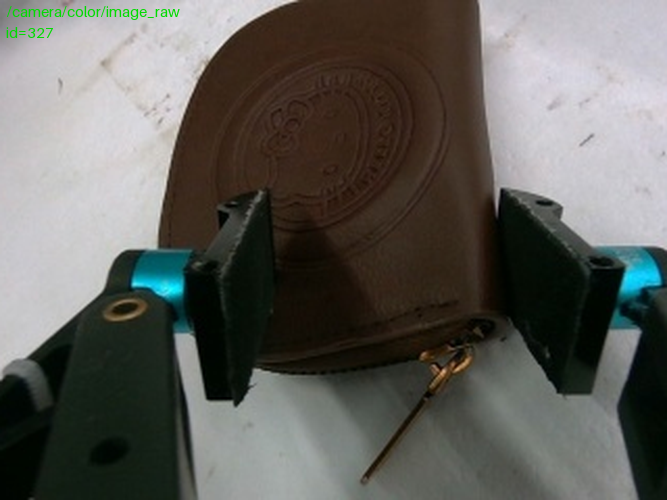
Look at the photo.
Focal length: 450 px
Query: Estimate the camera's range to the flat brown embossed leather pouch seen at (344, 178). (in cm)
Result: roughly 9.4 cm
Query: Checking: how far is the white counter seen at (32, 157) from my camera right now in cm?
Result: roughly 21.3 cm
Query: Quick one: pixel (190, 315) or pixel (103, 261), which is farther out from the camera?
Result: pixel (103, 261)
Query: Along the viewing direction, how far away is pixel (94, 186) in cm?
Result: roughly 18.4 cm
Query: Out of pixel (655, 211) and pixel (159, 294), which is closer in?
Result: pixel (159, 294)
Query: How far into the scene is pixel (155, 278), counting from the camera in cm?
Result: roughly 7.8 cm
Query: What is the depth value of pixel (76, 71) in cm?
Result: roughly 23.5 cm
